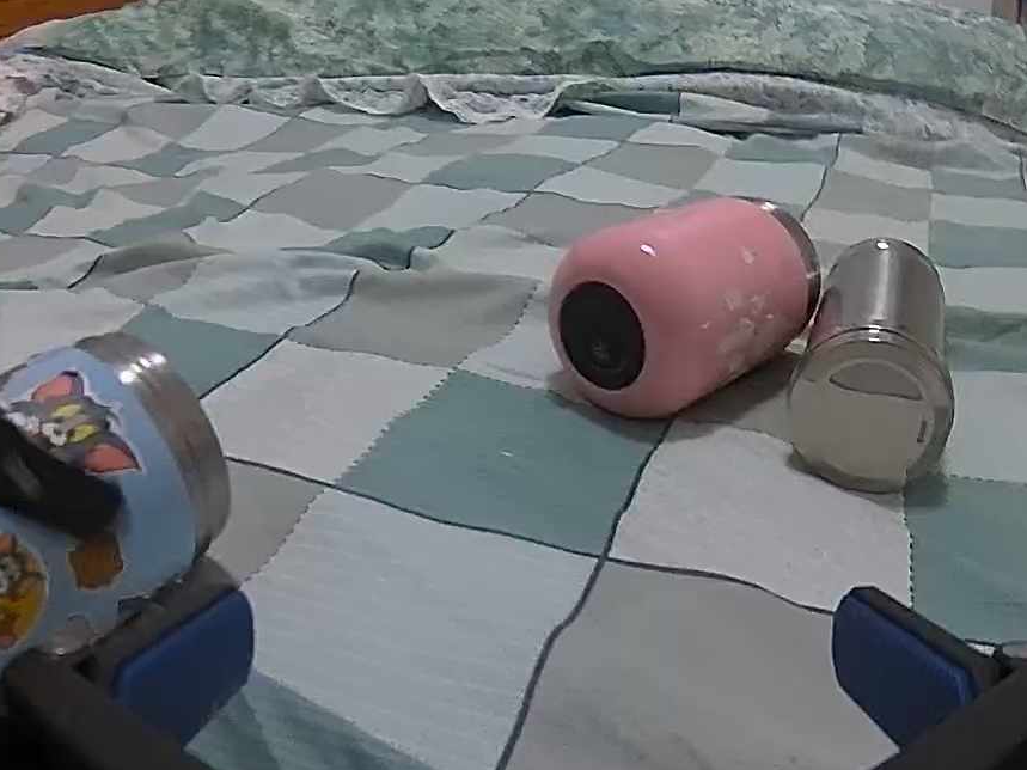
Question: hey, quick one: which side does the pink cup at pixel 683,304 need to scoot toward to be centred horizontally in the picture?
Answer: Left

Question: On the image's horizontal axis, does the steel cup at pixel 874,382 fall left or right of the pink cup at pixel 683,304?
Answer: Right

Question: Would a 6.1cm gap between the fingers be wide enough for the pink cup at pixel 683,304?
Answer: No

